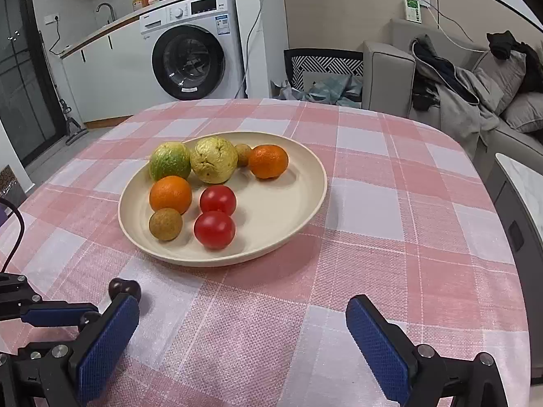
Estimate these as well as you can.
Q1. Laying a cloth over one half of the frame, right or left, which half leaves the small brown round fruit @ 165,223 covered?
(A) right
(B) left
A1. B

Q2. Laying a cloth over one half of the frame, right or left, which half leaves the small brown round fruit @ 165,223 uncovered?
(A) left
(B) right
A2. B

